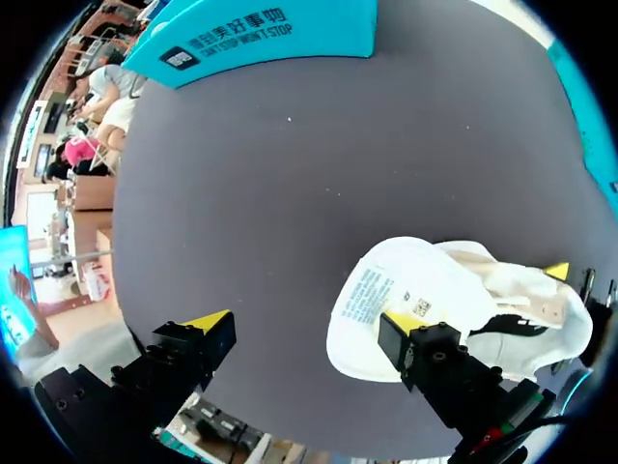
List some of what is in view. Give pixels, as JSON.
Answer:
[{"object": "lifted white tongue", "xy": [386, 291]}]

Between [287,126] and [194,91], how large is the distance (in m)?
0.215

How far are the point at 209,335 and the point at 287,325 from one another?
0.522 feet

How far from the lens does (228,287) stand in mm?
243

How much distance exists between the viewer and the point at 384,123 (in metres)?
0.168

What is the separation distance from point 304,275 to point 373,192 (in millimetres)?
107

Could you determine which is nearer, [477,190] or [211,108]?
[477,190]

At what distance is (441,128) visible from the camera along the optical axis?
0.150m

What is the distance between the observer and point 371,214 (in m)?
0.183

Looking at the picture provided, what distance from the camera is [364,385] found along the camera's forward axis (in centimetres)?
20.0

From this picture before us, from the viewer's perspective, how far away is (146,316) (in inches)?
13.49

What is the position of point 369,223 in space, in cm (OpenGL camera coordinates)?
(5.8, 1.2, -18.4)

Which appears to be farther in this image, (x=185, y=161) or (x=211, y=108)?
(x=185, y=161)

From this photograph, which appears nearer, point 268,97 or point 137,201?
point 268,97

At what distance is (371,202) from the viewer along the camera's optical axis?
0.596 feet

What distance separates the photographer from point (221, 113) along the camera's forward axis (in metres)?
0.224

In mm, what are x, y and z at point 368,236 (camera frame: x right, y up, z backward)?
(57, 0, -185)

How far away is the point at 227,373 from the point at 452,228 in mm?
380
